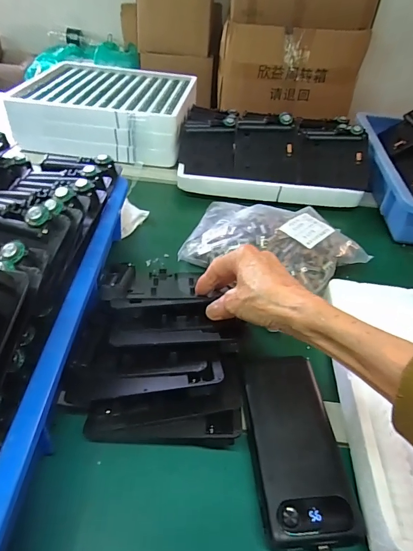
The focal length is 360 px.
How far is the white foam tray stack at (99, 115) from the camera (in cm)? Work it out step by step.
Edges: (3, 100), (183, 122)
True span ~ 38.4 cm
Span in pixels = sqrt((183 - 3)**2 + (122 - 100)**2) = 181 px
Depth = focal length * true span / span in pixels = 360 * 38.4 / 181 = 76.4 cm
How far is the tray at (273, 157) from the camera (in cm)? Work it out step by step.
Edges: (178, 150), (369, 165)
True span ~ 35.6 cm
Span in pixels = sqrt((369 - 178)**2 + (165 - 150)**2) = 192 px
Depth = focal length * true span / span in pixels = 360 * 35.6 / 192 = 66.8 cm
